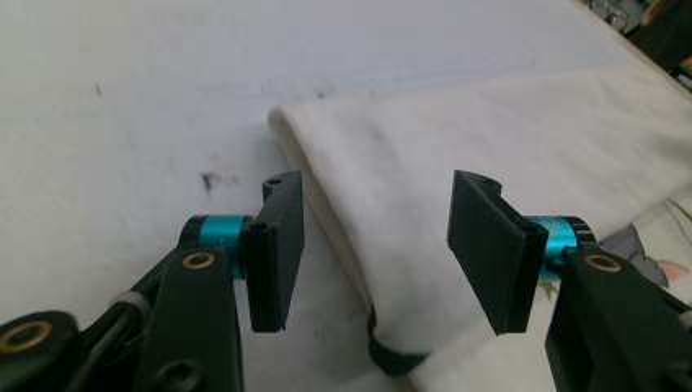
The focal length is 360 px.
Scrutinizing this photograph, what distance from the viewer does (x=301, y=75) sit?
7.27 inches

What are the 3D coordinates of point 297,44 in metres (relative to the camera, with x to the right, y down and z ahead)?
(-0.027, -0.085, 0.199)

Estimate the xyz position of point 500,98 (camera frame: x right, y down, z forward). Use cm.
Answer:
(10.0, -6.3, 23.0)

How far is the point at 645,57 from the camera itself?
1.375 ft

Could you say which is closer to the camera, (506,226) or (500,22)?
(506,226)

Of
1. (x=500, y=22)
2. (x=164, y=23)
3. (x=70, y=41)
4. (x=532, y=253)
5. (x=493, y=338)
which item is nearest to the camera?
(x=532, y=253)

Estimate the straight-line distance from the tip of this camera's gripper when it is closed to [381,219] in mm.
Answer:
18

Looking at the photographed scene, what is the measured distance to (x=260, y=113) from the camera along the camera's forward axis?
0.526 feet

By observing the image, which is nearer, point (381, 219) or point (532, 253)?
point (532, 253)

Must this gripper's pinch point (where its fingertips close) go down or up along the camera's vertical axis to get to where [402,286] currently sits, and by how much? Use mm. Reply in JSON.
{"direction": "down", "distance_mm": 26}

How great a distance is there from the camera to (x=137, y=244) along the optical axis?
0.367 ft

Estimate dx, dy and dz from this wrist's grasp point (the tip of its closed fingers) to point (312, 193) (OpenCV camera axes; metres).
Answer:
(-0.022, -0.003, 0.019)

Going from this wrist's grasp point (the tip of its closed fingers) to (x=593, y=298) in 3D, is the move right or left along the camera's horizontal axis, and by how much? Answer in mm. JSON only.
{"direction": "right", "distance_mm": 32}

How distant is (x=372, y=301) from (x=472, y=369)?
0.157 feet

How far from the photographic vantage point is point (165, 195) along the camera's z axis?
124 millimetres

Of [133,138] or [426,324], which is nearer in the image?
[426,324]

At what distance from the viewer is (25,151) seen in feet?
0.381

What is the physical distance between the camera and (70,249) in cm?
10.5

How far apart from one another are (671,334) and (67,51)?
0.203 meters

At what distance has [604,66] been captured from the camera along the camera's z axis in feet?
1.150

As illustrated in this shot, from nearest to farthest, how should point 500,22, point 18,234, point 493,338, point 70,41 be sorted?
point 18,234 → point 493,338 → point 70,41 → point 500,22

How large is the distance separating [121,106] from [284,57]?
84mm

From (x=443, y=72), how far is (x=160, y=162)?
7.23 inches

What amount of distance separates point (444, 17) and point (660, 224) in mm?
211

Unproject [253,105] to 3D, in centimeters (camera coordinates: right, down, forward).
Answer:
(-4.2, -4.1, 16.2)

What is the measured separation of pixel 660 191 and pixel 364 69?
215 millimetres

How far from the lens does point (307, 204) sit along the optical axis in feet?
0.433
